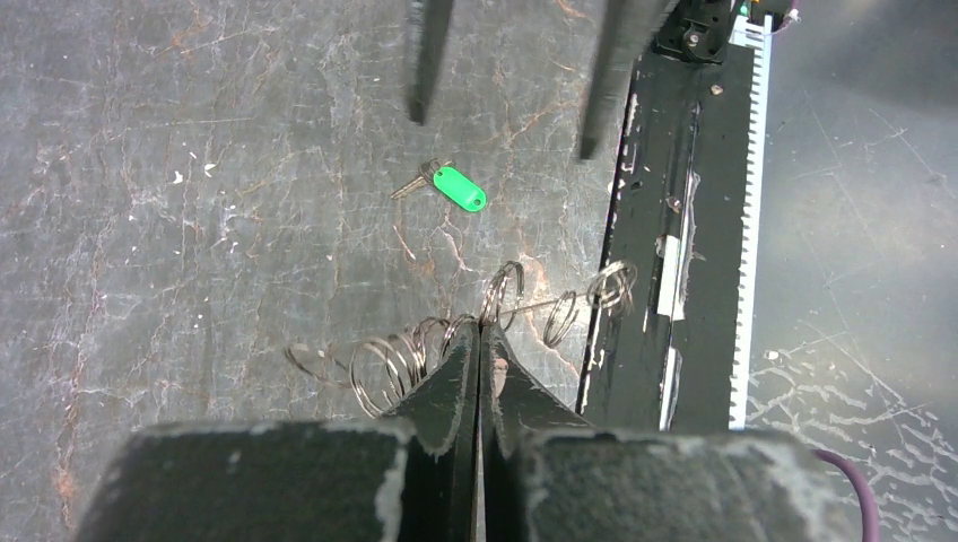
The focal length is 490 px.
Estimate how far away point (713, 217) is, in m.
0.419
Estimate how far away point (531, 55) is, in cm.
45.3
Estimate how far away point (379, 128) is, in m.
0.418
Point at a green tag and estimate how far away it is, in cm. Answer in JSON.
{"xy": [450, 181], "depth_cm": 40.6}
